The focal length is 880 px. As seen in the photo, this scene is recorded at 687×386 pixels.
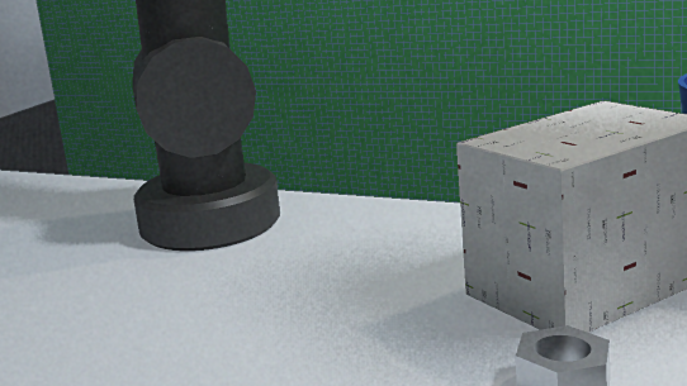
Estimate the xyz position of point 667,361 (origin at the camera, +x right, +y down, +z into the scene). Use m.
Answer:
(0.152, 0.079, 0.436)

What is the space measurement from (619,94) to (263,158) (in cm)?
45.8

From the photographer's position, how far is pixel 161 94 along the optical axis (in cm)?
58.7

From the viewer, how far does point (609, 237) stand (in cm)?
45.9

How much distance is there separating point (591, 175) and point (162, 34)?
30.3 cm

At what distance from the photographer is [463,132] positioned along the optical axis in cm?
104.0

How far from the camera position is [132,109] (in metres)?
1.250

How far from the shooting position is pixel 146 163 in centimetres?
127.2

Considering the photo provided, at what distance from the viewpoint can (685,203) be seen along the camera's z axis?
48.7cm

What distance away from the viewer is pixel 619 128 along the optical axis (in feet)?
1.597

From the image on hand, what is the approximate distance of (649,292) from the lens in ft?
1.597

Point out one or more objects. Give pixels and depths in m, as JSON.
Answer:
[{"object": "box", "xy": [588, 213], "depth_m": 0.447}, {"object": "nut", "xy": [559, 377], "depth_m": 0.396}]

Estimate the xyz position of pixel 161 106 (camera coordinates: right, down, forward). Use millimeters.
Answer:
(-123, -58, 589)
